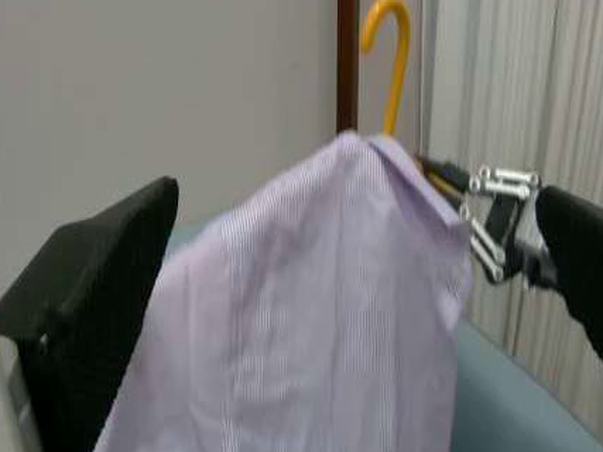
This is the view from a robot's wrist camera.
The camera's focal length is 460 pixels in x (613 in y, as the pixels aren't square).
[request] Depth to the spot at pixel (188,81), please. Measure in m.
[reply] 0.731
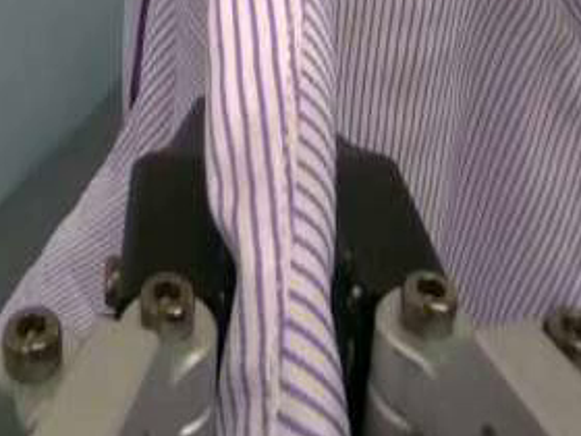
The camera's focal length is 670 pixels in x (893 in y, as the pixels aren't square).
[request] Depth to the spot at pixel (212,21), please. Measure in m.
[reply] 0.119
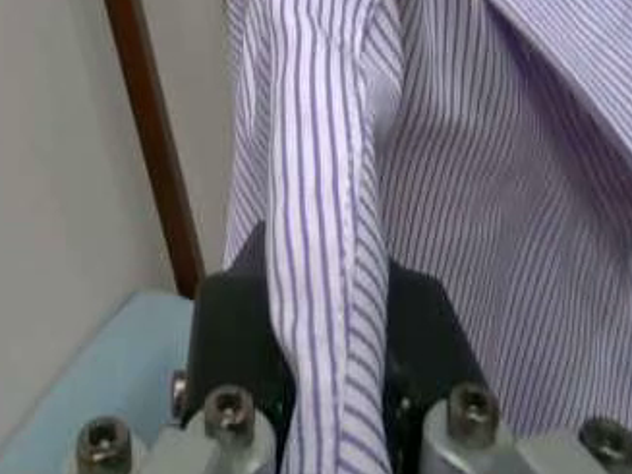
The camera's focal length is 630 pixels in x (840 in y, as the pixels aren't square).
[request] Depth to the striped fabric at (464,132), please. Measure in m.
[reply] 0.167
